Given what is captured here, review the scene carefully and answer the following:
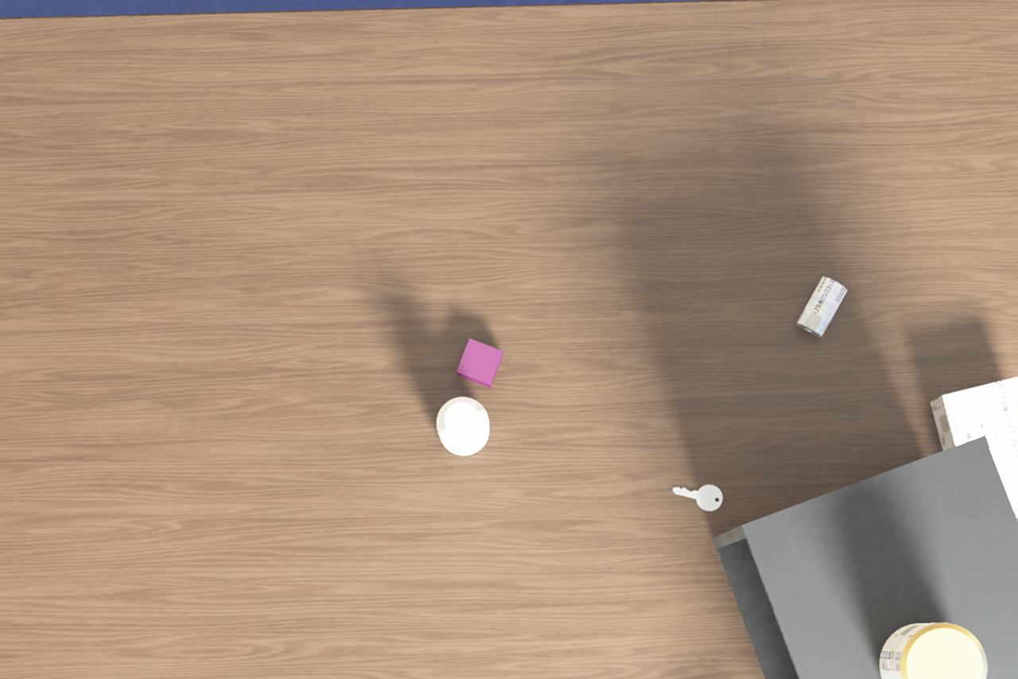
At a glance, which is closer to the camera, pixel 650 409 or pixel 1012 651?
pixel 1012 651

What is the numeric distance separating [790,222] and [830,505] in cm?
41.6

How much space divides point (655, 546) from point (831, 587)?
0.335 metres

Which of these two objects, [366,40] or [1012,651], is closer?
[1012,651]

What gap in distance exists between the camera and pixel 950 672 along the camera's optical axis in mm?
2049

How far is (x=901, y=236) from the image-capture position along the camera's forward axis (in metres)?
2.520

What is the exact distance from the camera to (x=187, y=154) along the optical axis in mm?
2527

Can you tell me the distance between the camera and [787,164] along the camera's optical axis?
2527 millimetres

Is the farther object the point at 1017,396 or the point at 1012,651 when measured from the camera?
the point at 1017,396

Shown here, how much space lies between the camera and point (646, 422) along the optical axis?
8.206 ft

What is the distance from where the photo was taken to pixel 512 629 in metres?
2.480

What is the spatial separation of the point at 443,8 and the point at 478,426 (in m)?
0.416

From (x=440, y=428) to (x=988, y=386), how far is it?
1.620ft

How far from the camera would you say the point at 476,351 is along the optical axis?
2.474 meters

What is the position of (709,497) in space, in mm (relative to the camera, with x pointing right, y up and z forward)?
(184, -145, 2491)

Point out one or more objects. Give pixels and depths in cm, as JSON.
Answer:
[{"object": "battery", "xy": [821, 307], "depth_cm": 248.7}, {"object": "bottle", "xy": [463, 425], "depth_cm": 237.7}]

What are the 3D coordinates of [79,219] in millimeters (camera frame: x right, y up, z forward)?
(-400, 111, 2520)

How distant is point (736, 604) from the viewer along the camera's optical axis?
2.483 m
